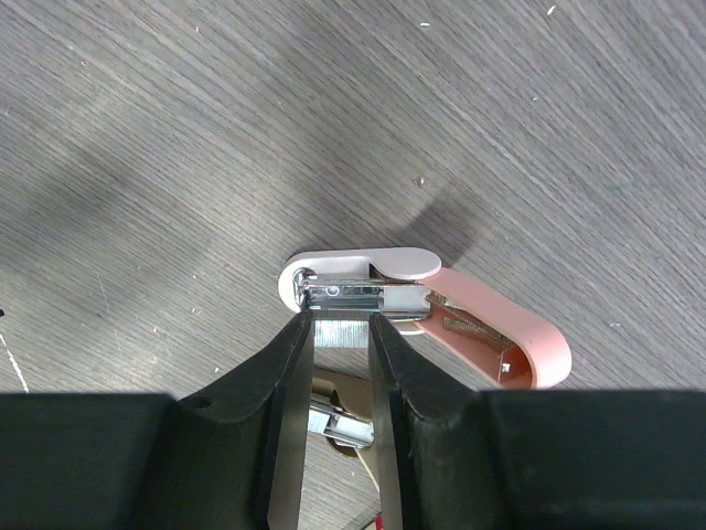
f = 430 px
Question: Distance of the spot at (389, 150) from the lens?
Options: 165 mm | 58 mm | 98 mm | 35 mm
Answer: 165 mm

Question: Which one is less deep in the scene, the spot at (650, 157) or the spot at (471, 374)?
Options: the spot at (650, 157) | the spot at (471, 374)
Answer: the spot at (650, 157)

Question: Camera-to-spot at (562, 19) range?
Options: 49 mm | 84 mm | 146 mm
Answer: 146 mm

Question: Depth of the spot at (413, 300) from the viewer?
Options: 50 mm | 171 mm | 92 mm | 27 mm
Answer: 171 mm

